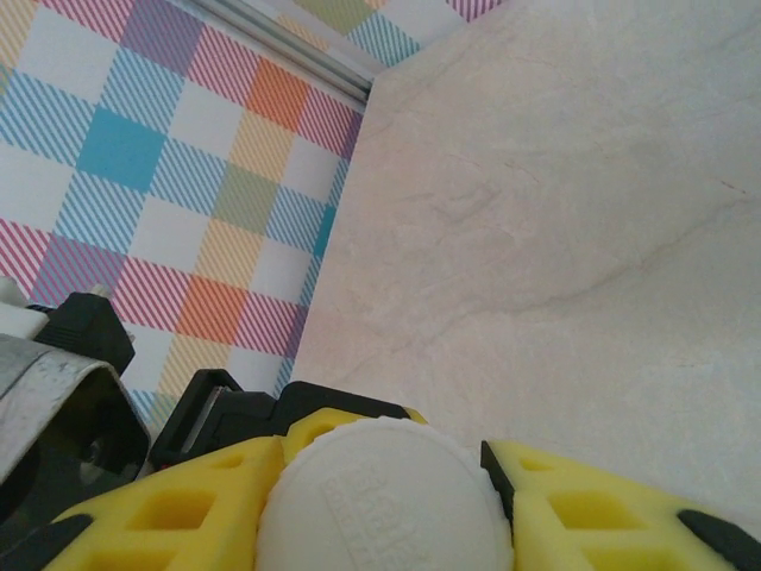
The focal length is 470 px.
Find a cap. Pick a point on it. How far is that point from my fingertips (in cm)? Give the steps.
Where the fingertips would meet: pixel (382, 463), depth ≈ 9.3 cm
Cap: pixel (383, 500), depth ≈ 7.8 cm
Forward = object depth - fingertip depth = 7.8 - 9.3 = -1.5 cm
Right of the fingertips ≈ 0.0 cm
Down from the fingertips ≈ 0.1 cm
Distance = sqrt(forward^2 + right^2 + down^2) = sqrt((-1.5)^2 + 0.0^2 + 0.1^2) = 1.5 cm
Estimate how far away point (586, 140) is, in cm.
38.1
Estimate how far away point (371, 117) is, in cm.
71.5
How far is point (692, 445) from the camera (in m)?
0.264
